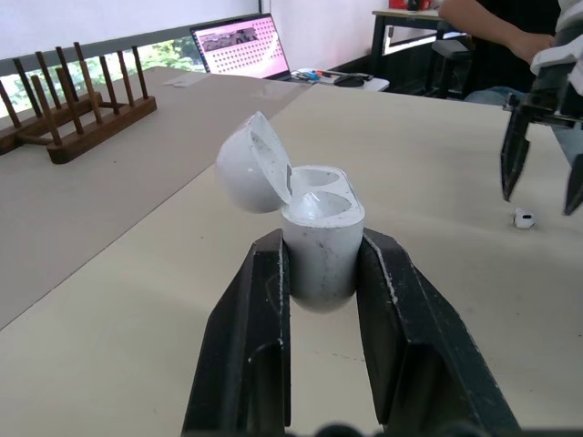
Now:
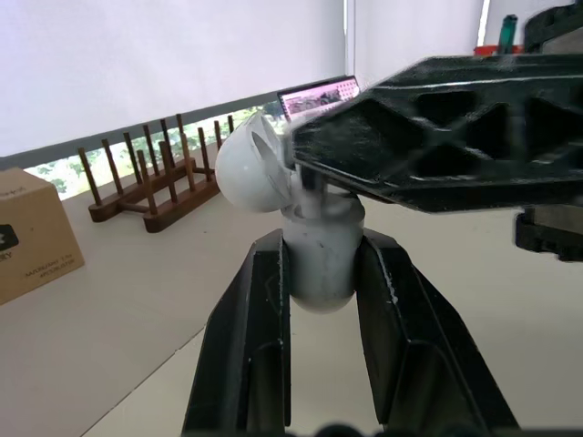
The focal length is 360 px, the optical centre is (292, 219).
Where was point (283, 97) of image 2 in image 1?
[196, 34]
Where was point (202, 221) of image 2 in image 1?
[112, 152]
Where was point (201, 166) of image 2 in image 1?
[108, 100]
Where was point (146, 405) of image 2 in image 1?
[66, 300]
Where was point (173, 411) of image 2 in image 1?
[92, 302]
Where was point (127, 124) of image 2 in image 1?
[15, 53]
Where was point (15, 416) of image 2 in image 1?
out of view
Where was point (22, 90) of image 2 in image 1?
out of view
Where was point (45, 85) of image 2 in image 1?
out of view
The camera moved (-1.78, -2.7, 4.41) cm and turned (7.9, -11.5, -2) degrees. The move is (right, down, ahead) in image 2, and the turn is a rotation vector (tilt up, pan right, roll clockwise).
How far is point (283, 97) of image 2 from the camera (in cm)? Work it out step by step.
Match in image 1: (196, 34)
Lens distortion: small
Corrected for the turn = (196, 34) rotated by (-7.9, 11.5, 2) degrees = (279, 96)
Disparity in x = 279 - 283 = -4 px, too small to triangulate
Depth ≈ 102.3 cm
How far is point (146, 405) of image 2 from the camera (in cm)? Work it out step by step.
Match in image 1: (66, 300)
Lens distortion: small
Corrected for the turn = (66, 300) rotated by (-7.9, 11.5, 2) degrees = (147, 337)
Disparity in y = 337 - 405 = -68 px
Pixels from centre = 337 - 219 = 118 px
Depth = (focal length * move down - pixels from centre * move ahead) / disparity = (360 * (-2.7) - 118 * 4.41) / (-68) = (-972 - 520.38) / (-68) = -1492.38 / (-68) = 21.9 cm
